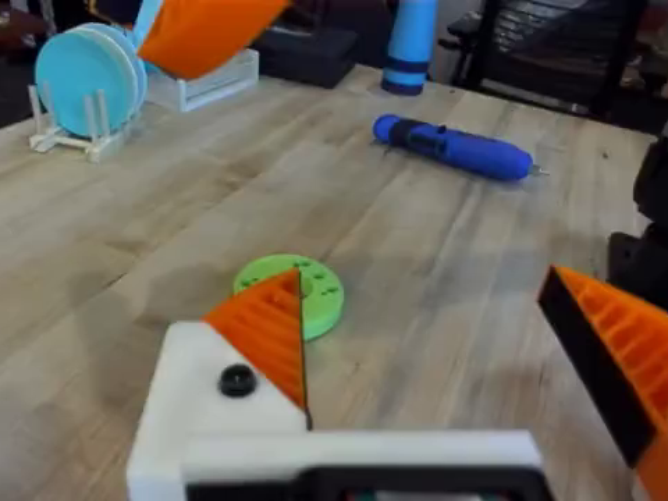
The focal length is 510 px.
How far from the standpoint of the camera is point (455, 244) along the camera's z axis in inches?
20.61

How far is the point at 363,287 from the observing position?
0.451 m

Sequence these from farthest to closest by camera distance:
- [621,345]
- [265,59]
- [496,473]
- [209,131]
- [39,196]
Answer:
[265,59] > [209,131] > [39,196] > [621,345] > [496,473]

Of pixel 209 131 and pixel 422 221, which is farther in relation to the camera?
pixel 209 131

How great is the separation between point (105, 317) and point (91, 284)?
0.044 meters

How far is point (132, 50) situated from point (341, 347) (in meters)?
0.439

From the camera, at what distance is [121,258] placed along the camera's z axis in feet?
1.440

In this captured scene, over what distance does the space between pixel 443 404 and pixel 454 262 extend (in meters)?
0.174

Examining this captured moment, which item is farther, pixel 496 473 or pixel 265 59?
pixel 265 59

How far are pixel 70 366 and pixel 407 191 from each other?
403 mm

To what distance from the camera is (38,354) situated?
1.128ft

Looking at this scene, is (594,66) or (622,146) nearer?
(622,146)

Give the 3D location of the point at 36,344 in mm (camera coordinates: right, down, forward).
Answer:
(-212, 67, 350)

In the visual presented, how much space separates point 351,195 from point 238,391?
0.463 meters

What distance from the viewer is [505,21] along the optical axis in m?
1.690

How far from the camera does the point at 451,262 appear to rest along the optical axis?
49.7cm

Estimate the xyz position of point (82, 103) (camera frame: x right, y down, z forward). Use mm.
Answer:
(-295, -172, 581)

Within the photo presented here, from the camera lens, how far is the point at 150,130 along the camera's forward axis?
0.654 metres

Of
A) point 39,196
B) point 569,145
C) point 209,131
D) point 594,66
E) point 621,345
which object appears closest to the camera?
point 621,345

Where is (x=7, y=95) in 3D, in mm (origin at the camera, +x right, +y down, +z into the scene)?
(-1711, -814, 2573)

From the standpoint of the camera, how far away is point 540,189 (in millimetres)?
646

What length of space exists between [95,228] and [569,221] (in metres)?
0.507

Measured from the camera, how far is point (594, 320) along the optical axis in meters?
0.174
